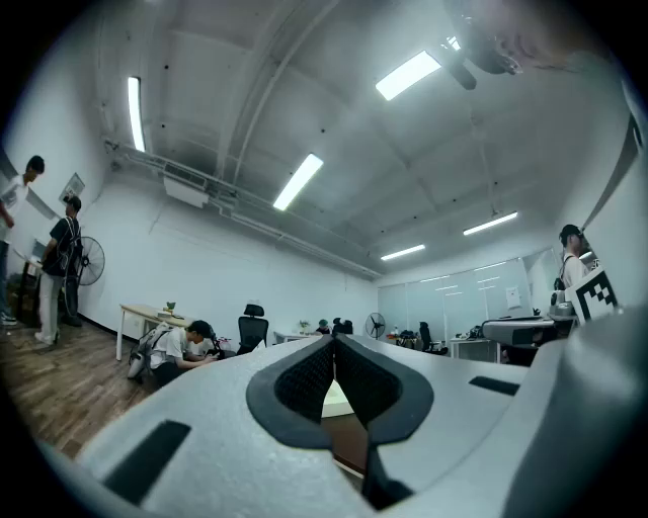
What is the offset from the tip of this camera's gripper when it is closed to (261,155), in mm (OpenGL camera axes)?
(-1243, 1948, -2225)

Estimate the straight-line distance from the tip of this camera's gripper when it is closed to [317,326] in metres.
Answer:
3.93

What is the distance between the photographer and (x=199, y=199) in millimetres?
2262

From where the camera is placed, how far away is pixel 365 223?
418.9 cm

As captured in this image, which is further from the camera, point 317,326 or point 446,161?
point 317,326

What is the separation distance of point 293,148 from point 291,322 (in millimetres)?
3511

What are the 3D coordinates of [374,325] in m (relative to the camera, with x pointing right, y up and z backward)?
(1.364, -2.036, -4.409)

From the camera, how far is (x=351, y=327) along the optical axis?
422.7 centimetres

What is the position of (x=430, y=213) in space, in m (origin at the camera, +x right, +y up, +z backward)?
(2.560, 1.154, -3.398)

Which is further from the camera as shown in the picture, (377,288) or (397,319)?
(377,288)

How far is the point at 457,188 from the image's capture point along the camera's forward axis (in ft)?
8.55

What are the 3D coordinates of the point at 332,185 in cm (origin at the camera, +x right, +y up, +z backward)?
(6.0, 156.2, -305.3)

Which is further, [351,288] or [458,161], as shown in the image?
[351,288]

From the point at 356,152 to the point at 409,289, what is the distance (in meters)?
3.96

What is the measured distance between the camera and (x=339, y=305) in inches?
168.31

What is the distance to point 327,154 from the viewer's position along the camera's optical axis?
7.785 feet

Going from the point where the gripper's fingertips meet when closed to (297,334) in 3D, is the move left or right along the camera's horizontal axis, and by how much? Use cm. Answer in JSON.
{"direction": "left", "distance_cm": 68.4}

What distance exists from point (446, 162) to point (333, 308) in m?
4.24

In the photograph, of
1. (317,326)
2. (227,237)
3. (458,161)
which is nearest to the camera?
(458,161)

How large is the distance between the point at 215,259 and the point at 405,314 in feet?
16.50

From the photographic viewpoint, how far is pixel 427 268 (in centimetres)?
409.9

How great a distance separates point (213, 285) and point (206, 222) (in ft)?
4.39

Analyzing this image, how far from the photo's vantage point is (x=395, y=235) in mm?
4136

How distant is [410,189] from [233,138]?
3508 mm

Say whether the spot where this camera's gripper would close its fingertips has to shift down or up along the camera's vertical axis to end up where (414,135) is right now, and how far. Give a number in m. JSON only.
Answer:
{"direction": "up", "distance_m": 2.031}

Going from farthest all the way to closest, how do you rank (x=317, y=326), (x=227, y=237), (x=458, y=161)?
1. (x=317, y=326)
2. (x=227, y=237)
3. (x=458, y=161)

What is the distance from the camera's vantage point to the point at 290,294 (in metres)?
3.46
